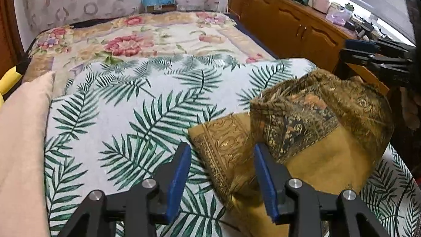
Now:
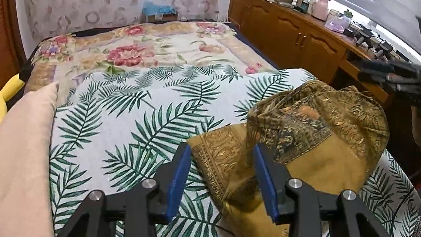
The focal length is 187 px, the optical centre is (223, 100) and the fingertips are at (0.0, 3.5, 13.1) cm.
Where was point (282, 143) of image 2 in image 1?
[291, 132]
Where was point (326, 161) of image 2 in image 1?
[335, 152]
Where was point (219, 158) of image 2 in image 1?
[223, 149]
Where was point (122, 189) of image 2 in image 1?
[119, 182]
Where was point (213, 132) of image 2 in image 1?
[216, 121]
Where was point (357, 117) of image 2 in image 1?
[363, 109]
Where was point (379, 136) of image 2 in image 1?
[384, 128]
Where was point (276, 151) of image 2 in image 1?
[286, 140]
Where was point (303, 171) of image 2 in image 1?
[311, 163]
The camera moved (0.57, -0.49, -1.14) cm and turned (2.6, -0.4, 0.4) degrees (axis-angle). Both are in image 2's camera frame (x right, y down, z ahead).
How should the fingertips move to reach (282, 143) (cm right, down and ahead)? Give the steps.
In image 1: (291, 132)
Lens distortion: too large to triangulate
Depth ≈ 15.3 cm
Right of the camera ≈ 5.0 cm
Down from the camera ≈ 3.7 cm
From the fingertips = (right, down, depth) − fingertips = (5.0, 3.7, 15.3) − (0.0, 3.5, 13.1) = (5.0, 0.2, 2.2) cm
Between the fingers? no
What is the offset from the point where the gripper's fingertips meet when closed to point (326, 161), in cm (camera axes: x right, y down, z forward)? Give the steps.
In image 1: (335, 152)
Lens distortion: too large to triangulate
Depth ≈ 16.9 cm
Right of the camera ≈ 10.9 cm
Down from the camera ≈ 6.5 cm
From the fingertips = (right, down, depth) − fingertips = (10.9, 6.5, 16.9) − (0.0, 3.5, 13.1) = (10.9, 3.0, 3.8) cm
Between the fingers? no
